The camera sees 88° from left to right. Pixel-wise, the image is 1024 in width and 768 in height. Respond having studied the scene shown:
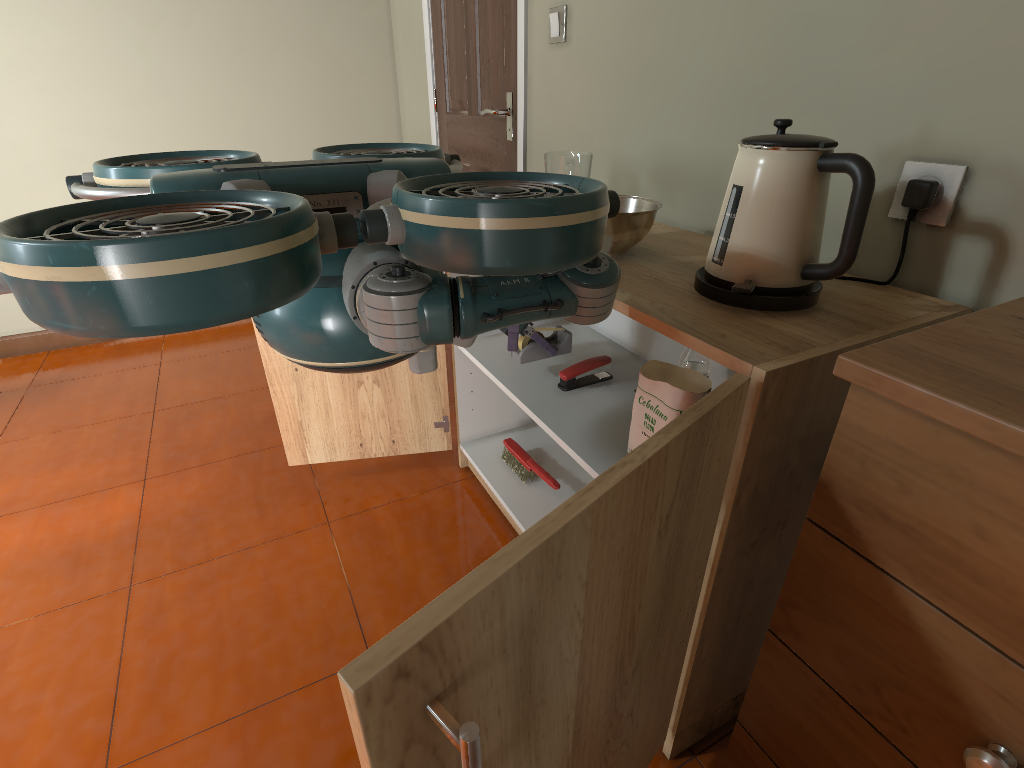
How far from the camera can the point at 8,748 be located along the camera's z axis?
100.1cm

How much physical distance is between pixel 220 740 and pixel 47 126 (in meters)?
2.564

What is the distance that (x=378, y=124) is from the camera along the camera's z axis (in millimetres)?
2825

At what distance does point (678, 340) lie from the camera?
70.9cm

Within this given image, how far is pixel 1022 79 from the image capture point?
0.685m

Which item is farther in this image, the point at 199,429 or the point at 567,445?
the point at 199,429

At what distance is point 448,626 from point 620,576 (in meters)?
0.232

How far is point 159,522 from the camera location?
152.9 cm

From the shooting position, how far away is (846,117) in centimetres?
88.2

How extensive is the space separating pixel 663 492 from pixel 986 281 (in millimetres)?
643

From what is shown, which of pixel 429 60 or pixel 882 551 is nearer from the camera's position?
pixel 882 551

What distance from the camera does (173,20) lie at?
228.6cm

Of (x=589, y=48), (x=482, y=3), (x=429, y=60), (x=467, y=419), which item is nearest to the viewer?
(x=589, y=48)

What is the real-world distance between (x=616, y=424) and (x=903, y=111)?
2.320 feet

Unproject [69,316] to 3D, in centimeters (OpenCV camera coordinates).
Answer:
(-31.5, -4.8, 38.1)

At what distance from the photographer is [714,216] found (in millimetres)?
1166

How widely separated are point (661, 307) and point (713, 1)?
72.1 centimetres

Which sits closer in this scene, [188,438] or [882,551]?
[882,551]

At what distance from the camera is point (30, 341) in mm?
2516

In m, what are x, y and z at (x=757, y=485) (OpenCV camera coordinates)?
(0.320, 0.132, 0.696)

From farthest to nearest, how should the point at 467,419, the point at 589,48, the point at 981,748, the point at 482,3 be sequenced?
the point at 482,3 > the point at 467,419 > the point at 589,48 > the point at 981,748

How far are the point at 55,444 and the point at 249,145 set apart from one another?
62.51 inches

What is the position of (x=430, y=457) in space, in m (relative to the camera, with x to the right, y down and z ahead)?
(-0.274, 0.248, 1.797)
